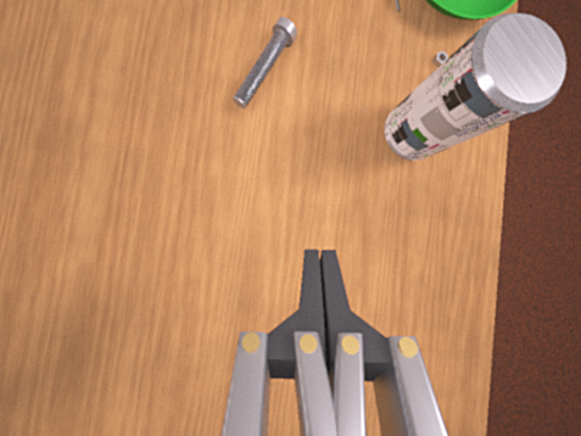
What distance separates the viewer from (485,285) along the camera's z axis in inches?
10.72

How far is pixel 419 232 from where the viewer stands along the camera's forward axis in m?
0.27

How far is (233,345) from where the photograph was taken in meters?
0.24

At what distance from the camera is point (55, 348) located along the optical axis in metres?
0.23

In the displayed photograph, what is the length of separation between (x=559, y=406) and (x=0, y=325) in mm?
1953

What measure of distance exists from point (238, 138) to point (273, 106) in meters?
0.05

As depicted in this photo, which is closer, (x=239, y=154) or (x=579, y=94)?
(x=239, y=154)

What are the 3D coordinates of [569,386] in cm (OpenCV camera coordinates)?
(132.6, 80.1, 115.1)

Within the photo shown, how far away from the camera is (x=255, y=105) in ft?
0.83

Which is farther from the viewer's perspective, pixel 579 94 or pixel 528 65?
pixel 579 94

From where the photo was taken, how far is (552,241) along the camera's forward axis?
117.0 centimetres

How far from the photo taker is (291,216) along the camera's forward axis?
253 millimetres

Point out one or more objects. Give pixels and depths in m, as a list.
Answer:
- can (480, 87): 0.150 m
- nut (439, 56): 0.275 m
- bolt (266, 61): 0.237 m

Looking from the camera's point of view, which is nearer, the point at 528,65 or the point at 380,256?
the point at 528,65

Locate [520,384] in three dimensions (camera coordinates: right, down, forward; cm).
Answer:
(107.0, 77.2, 112.7)

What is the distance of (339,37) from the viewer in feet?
0.87

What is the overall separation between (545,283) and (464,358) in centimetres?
137.4

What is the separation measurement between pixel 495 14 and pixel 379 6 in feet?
0.40
